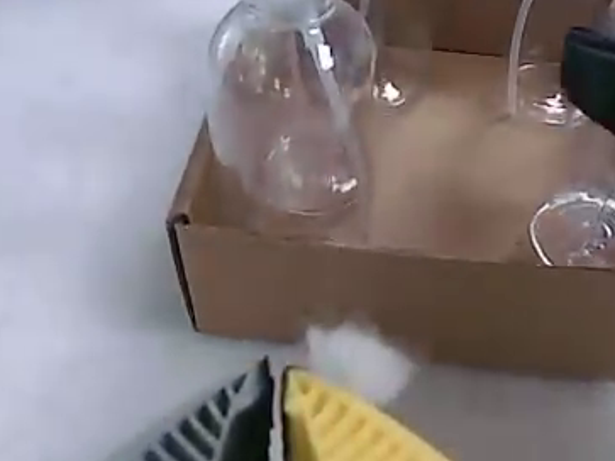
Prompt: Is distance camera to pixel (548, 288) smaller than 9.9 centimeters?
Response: No

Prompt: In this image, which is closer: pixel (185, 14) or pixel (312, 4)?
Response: Pixel (312, 4)

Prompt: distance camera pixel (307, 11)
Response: 16.6 centimeters

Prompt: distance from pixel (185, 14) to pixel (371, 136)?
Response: 11.4 centimeters

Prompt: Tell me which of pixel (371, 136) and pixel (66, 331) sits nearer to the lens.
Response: Pixel (66, 331)

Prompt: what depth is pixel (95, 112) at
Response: 30.0 centimeters

